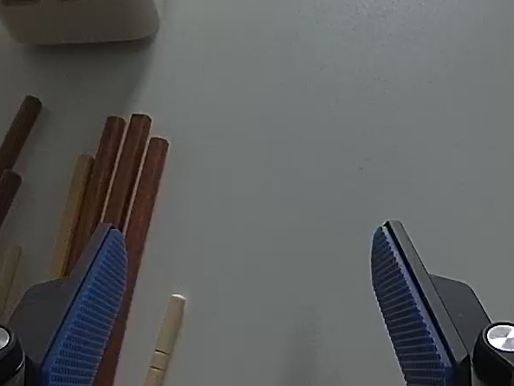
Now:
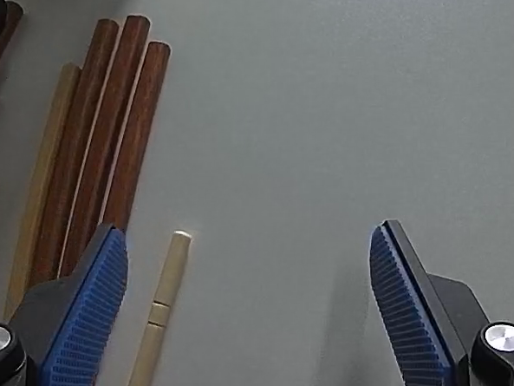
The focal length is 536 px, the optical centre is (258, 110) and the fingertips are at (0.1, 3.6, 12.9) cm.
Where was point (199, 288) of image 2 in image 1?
[195, 345]
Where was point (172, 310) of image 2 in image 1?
[171, 358]
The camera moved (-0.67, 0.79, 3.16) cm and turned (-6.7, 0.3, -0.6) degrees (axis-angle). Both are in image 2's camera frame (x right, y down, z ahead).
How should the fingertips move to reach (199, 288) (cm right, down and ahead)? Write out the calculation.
Same point in image 1: (195, 345)
Lens distortion: too large to triangulate
Depth ≈ 13.1 cm
Right of the camera ≈ -1.5 cm
Down from the camera ≈ 4.6 cm
From the fingertips = (right, down, depth) - fingertips = (-1.5, 4.6, 13.1) - (0.1, 3.6, 12.9) = (-1.6, 1.0, 0.2) cm
Between the fingers? yes
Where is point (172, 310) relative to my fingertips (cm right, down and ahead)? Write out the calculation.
Same point in image 1: (171, 358)
Lens distortion: too large to triangulate
Depth ≈ 12.9 cm
Right of the camera ≈ -2.2 cm
Down from the camera ≈ 5.1 cm
From the fingertips = (right, down, depth) - fingertips = (-2.2, 5.1, 12.9) - (0.1, 3.6, 12.9) = (-2.3, 1.5, 0.0) cm
Between the fingers? maybe
